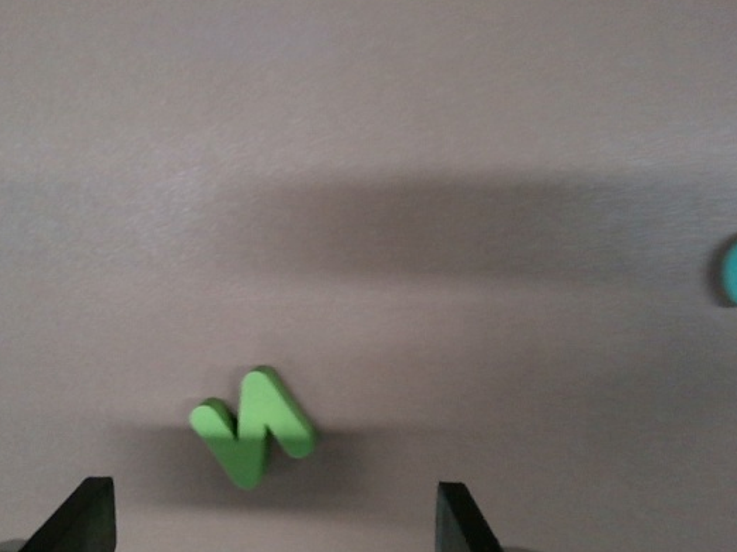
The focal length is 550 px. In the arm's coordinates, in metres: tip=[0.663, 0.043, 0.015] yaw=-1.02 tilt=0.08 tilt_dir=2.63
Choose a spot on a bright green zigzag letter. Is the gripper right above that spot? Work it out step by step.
Bright green zigzag letter: at (270, 411)
Where the gripper would land: (283, 480)
Error right in the image ≈ -0.002 m
Error up in the image ≈ 0.027 m
Image right, in the arm's axes = (cos(yaw), sin(yaw)) = (cos(-1.02), sin(-1.02)) = (0.523, -0.852)
Image up, in the arm's axes = (-sin(yaw), cos(yaw)) = (0.852, 0.523)
Move = error right × image right + error up × image up = -0.002 × (0.523, -0.852) + 0.027 × (0.852, 0.523) = (0.022, 0.016) m
New position = tip + move = (0.663, 0.043) + (0.022, 0.016) = (0.685, 0.059) m
Distance to move = √(0.022² + 0.016²) = 0.027 m
Lined up (within 0.02 m)? 0.027 ≥ 0.02, so no
